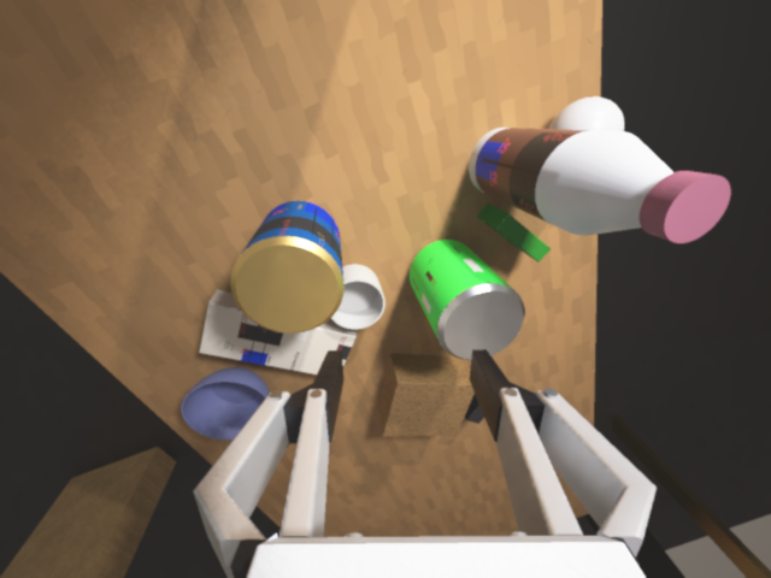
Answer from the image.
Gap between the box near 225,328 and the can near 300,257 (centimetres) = 4
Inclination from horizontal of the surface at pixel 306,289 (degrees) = 0
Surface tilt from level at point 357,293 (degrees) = 0
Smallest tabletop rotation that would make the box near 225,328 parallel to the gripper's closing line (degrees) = 23
